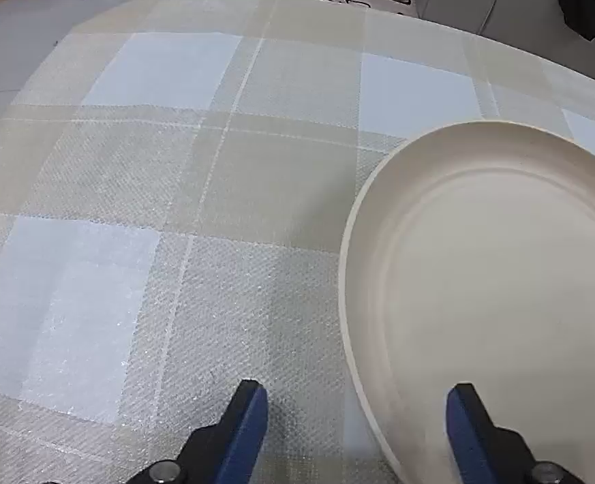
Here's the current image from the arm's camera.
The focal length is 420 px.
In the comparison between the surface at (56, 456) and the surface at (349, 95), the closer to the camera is the surface at (56, 456).
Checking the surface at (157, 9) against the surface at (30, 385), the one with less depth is the surface at (30, 385).
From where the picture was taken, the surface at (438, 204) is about 20 cm away.
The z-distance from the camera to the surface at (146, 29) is 27 cm.
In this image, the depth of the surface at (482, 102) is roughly 26 cm.
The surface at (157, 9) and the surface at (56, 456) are 32 cm apart.
